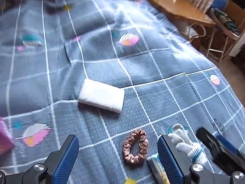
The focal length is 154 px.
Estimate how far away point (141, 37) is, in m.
0.47
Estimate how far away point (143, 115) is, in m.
0.35
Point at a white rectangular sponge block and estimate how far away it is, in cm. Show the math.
Location: (101, 99)
Edges: (81, 89), (123, 102)
Size in the image = sqrt((123 - 81)**2 + (102 - 89)**2) = 44 px
True size ~ 9.7 cm
Depth = focal length * true size / size in the image = 154 * 9.7 / 44 = 33.9 cm
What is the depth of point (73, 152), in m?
0.11
